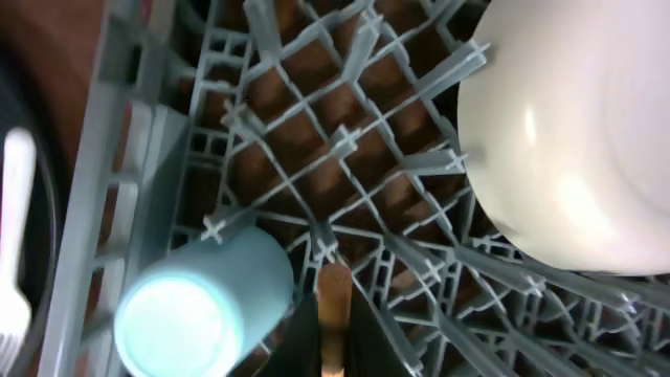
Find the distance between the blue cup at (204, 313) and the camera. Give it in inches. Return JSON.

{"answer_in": 4.5}

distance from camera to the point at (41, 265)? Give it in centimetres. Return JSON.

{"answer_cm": 22.7}

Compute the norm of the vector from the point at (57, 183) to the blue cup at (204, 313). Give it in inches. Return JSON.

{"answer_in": 7.5}

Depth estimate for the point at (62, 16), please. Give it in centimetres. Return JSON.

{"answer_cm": 23.3}

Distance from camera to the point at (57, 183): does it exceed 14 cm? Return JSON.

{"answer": true}

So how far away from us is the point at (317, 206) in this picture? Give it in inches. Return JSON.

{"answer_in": 8.9}

